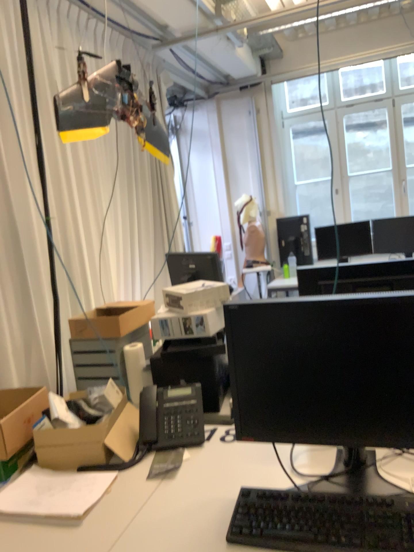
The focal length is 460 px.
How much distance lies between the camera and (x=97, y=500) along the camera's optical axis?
1.26 m

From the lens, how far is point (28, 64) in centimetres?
231

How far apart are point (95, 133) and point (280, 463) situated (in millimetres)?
1359

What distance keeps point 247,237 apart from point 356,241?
1.12 meters

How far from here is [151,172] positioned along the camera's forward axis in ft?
12.5

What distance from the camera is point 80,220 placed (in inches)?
109

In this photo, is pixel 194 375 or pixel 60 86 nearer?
pixel 194 375

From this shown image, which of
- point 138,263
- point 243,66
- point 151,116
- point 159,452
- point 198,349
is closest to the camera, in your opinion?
point 159,452

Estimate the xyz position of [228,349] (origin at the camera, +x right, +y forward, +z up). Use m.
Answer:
(0.05, 1.19, -0.19)

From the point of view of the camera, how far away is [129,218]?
3482 mm

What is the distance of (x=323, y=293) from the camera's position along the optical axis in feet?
5.96

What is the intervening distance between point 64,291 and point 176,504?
5.50 feet

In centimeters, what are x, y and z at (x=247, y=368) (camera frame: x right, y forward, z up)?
(10, 119, -24)

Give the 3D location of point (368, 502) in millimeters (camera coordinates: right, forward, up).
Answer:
(371, 1072, -526)

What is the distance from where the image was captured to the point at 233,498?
1.21m

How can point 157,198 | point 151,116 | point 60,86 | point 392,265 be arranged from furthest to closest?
point 157,198, point 60,86, point 151,116, point 392,265

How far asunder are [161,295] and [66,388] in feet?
2.15

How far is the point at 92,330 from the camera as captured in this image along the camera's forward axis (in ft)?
6.84

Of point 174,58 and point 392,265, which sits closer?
point 392,265

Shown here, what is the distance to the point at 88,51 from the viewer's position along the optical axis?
2719mm

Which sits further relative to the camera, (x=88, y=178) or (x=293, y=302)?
(x=88, y=178)

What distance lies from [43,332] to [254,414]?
147 cm

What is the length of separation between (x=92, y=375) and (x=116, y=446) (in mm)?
727
